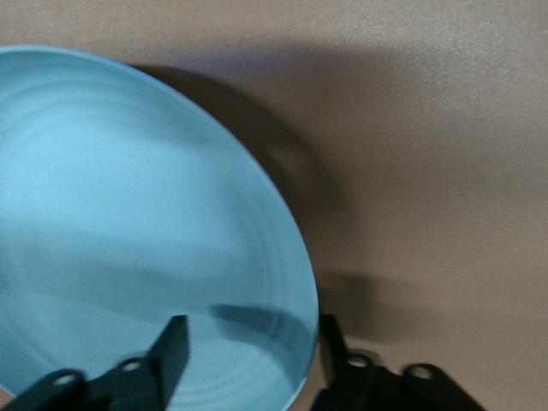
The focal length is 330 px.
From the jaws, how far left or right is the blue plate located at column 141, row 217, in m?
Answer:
Centering the tool tip on the blue plate located at column 141, row 217 calls for a sideways translation of 0.051m to the left.
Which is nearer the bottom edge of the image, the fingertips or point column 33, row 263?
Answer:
The fingertips are nearer the bottom of the image than point column 33, row 263.
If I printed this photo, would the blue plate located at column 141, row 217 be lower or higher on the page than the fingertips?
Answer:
The blue plate located at column 141, row 217 is higher in the photo.
